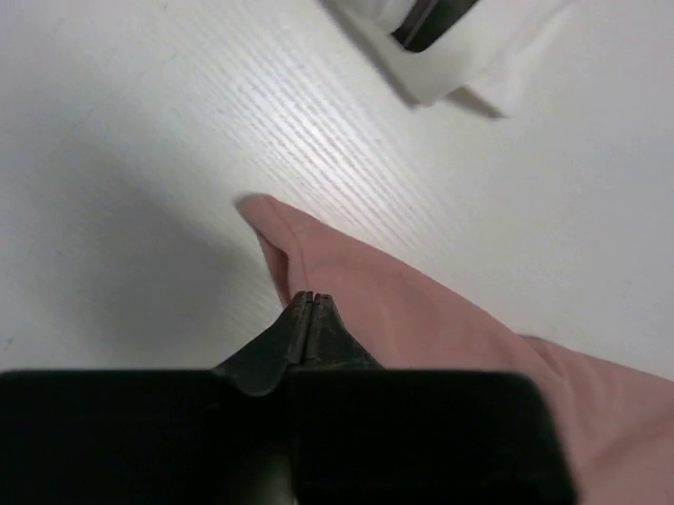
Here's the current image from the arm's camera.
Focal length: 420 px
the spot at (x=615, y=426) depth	0.292 m.
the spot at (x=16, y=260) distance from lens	0.181 m.
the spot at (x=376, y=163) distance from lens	0.211 m.
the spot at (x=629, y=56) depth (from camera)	0.231 m.
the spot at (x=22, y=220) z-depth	0.178 m.
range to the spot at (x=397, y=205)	0.219 m.
